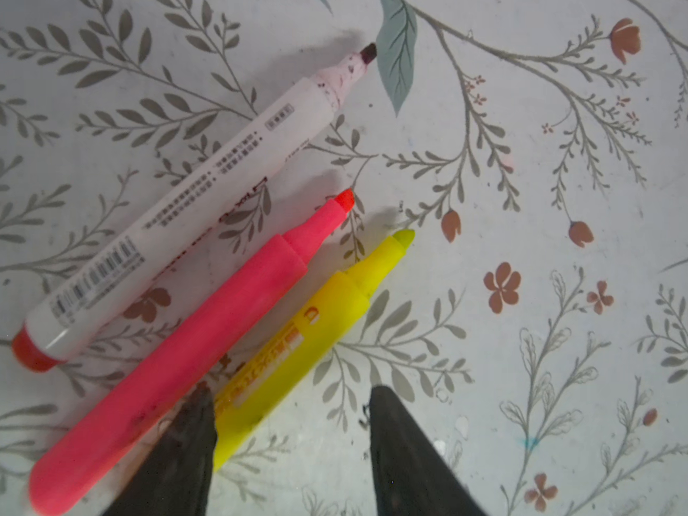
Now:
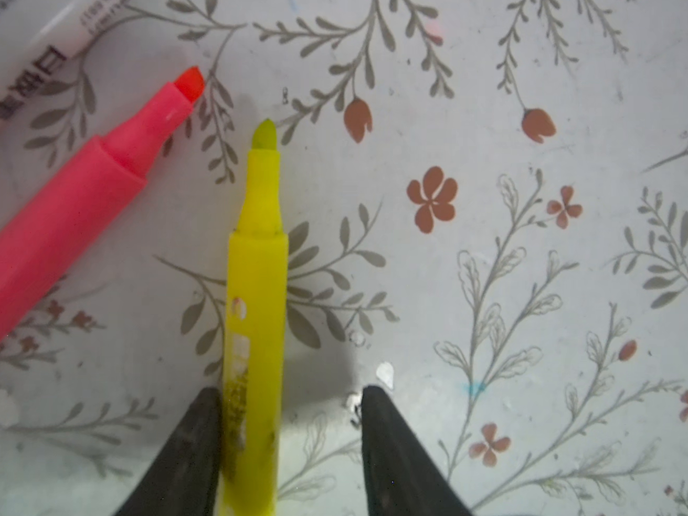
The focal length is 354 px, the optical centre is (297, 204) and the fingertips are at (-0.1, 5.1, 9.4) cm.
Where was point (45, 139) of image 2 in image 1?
[234, 232]
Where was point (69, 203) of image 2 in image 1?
[262, 284]
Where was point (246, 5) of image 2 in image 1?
[379, 141]
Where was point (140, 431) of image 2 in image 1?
[275, 462]
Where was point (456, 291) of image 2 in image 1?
[517, 360]
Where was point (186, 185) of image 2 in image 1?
[327, 269]
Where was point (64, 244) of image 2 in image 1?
[253, 313]
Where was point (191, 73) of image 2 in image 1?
[347, 192]
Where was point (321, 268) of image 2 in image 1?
[419, 337]
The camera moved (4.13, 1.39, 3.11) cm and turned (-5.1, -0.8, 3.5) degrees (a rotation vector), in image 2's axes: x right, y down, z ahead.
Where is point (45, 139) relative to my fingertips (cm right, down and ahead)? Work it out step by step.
Same point in image 1: (234, 232)
Lens distortion: small
Corrected for the turn = (234, 232) rotated by (5.1, 0.8, -3.5) degrees = (240, 204)
Shift in x = 240 - 45 = 195 px
Pixels from centre = 240 - 297 = -57 px
Depth = (focal length × move right - pixels from centre × move ahead) / shift = (354 × 4.13 - (-57) × 3.11) / 195 = (1462.02 - (-177.27)) / 195 = 1639.29 / 195 = 8.4 cm
Right of the camera = (x - centre x) × depth / focal length = (45 - 297) × 8.4 / 354 = -6.0 cm
Down from the camera = (y - centre y) × depth / focal length = (139 - 204) × 8.4 / 354 = -1.5 cm
Offset = (right, down, depth) - fingertips = (-6.0, -1.5, 8.4) - (-0.1, 5.1, 9.4) = (-5.9, -6.6, -1.0) cm
Would closing now pinch that exact spot? no
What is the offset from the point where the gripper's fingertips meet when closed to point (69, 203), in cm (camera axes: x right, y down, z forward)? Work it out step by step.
Same point in image 1: (262, 284)
Lens distortion: small
Corrected for the turn = (262, 284) rotated by (5.1, 0.8, -3.5) degrees = (271, 253)
Shift in x = 271 - 69 = 202 px
Pixels from centre = 271 - 297 = -26 px
Depth = (focal length × move right - pixels from centre × move ahead) / shift = (354 × 4.13 - (-26) × 3.11) / 202 = (1462.02 - (-80.86)) / 202 = 1542.88 / 202 = 7.6 cm
Right of the camera = (x - centre x) × depth / focal length = (69 - 297) × 7.6 / 354 = -4.9 cm
Down from the camera = (y - centre y) × depth / focal length = (203 - 204) × 7.6 / 354 = 0.0 cm
Offset = (right, down, depth) - fingertips = (-4.9, 0.0, 7.6) - (-0.1, 5.1, 9.4) = (-4.8, -5.1, -1.8) cm
Would closing now pinch that exact spot? no
